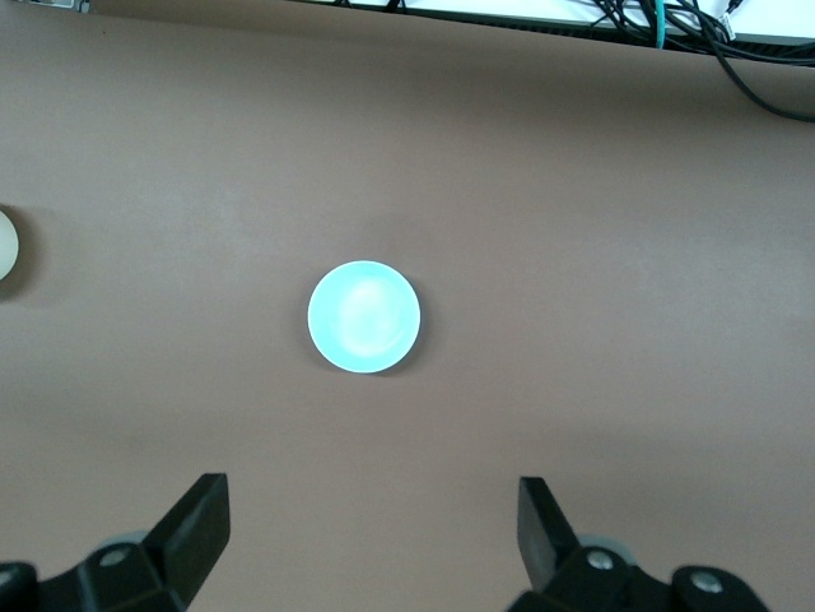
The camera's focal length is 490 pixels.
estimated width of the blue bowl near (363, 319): 4.9 inches
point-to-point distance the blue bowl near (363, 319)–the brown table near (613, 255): 11.7 inches
